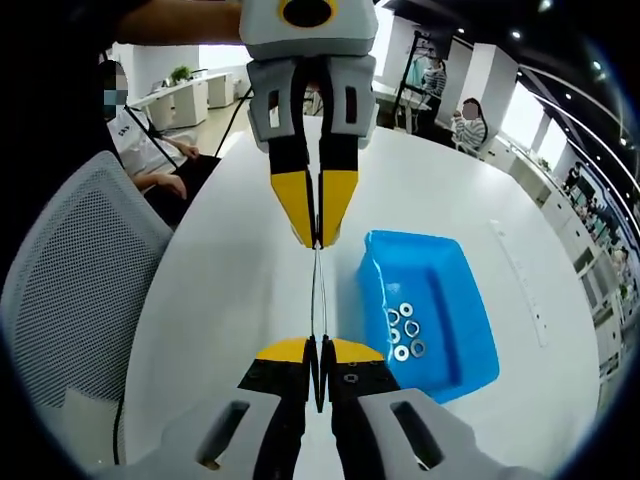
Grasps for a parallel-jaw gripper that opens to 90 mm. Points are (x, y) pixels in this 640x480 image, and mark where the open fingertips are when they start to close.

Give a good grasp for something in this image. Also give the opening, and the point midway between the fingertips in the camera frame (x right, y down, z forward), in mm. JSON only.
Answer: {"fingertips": [[312, 253], [330, 323]], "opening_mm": 84, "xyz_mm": [-1, 42, 213]}

